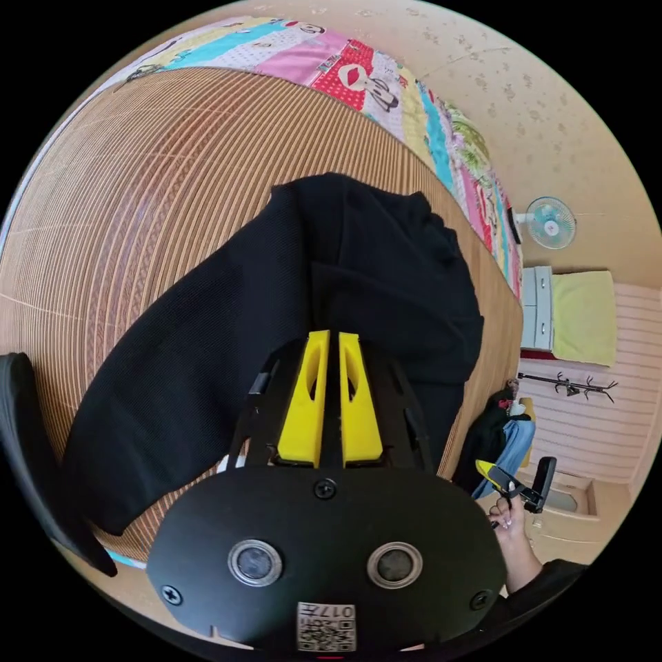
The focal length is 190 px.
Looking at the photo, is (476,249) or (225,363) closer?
(225,363)

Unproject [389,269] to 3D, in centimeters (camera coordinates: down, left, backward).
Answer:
(-8.6, -6.9, -23.0)

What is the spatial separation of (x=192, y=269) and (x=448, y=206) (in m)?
0.504

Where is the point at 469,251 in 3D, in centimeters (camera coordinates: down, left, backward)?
(-22.7, -35.2, -40.6)

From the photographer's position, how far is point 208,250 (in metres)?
0.141

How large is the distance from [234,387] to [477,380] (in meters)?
0.617

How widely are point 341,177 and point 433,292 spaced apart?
21.1cm

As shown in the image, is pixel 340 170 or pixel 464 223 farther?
pixel 464 223

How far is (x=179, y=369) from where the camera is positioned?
5.02 inches

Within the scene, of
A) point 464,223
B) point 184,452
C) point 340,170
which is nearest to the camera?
point 184,452

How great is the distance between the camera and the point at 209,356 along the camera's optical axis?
14.1 cm

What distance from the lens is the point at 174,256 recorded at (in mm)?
126

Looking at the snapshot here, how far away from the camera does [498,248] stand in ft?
1.889

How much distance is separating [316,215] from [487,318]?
59.0 cm

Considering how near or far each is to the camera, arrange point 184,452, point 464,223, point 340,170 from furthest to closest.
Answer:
point 464,223 → point 340,170 → point 184,452

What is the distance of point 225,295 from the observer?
0.472 feet

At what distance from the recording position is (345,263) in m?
0.196

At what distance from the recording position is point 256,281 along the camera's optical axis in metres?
0.147

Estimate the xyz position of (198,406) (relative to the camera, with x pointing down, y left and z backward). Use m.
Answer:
(0.057, 0.114, -0.132)

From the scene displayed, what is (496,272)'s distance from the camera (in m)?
0.554

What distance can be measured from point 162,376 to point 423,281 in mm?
333

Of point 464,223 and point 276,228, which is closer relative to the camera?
point 276,228

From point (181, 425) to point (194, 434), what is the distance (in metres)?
0.014
